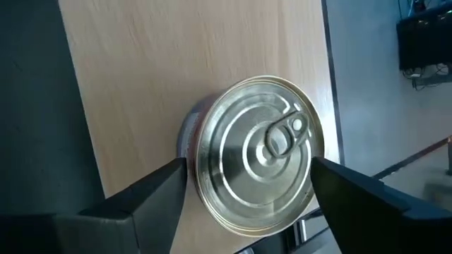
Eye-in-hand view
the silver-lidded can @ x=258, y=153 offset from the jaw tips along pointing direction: 1cm.
